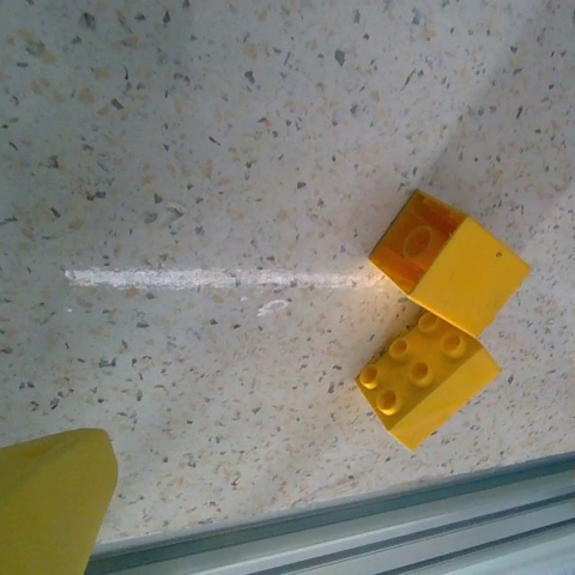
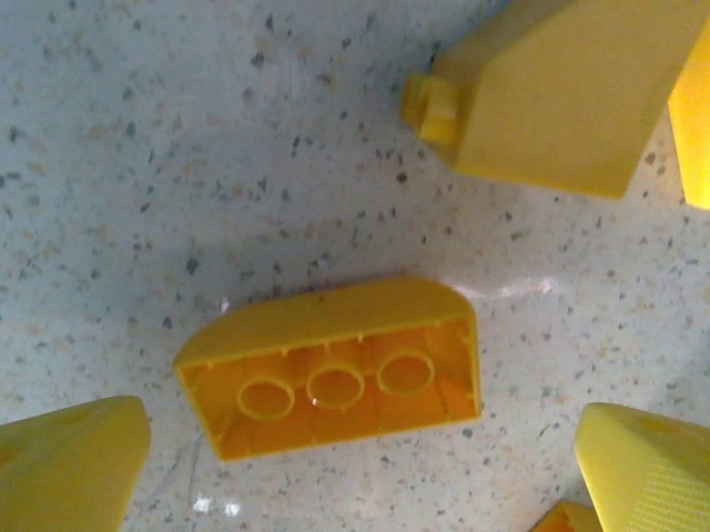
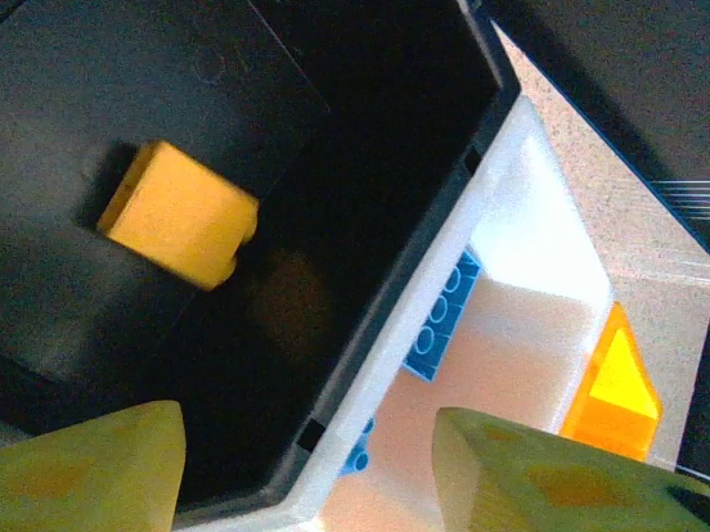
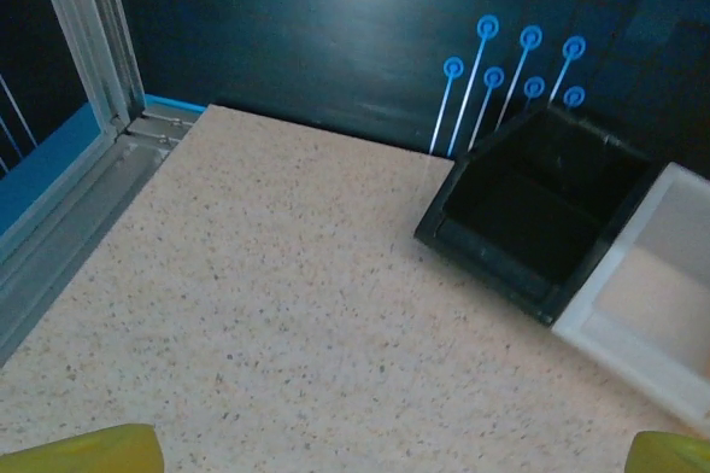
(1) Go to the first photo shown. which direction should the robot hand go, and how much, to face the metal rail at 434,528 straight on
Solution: To center the metal rail at 434,528 on the tool axis, the gripper moves 0.054m to the right and 0.182m down.
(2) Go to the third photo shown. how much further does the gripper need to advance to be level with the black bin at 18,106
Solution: In the gripper's forward direction, the gap from the tips to the black bin at 18,106 measures 0.075m.
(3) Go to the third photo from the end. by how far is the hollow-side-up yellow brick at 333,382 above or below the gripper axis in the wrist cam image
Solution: Seen from the wrist camera, the hollow-side-up yellow brick at 333,382 sits off the gripper axis vertically, at 0.004m up.
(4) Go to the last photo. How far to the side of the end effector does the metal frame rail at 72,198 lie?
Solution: The lateral move that lines the hand up with the metal frame rail at 72,198 is 0.279m to the left.
